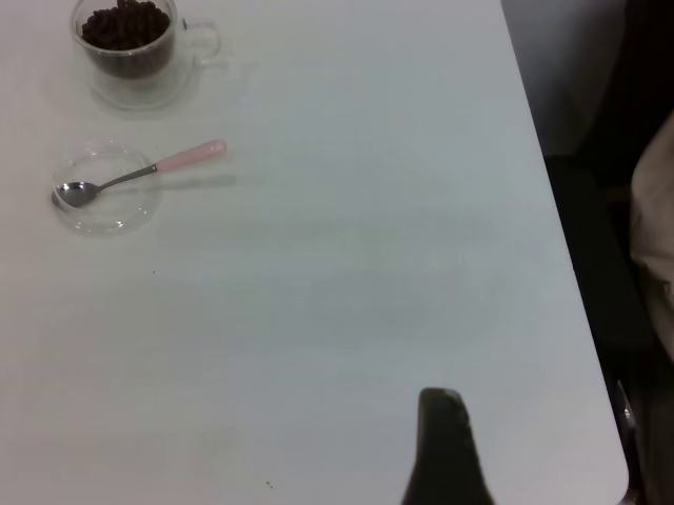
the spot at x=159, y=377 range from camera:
0.471 m
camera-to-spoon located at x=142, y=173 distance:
0.557 m
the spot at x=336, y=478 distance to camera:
0.442 m
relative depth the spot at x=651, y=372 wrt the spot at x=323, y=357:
0.248 m
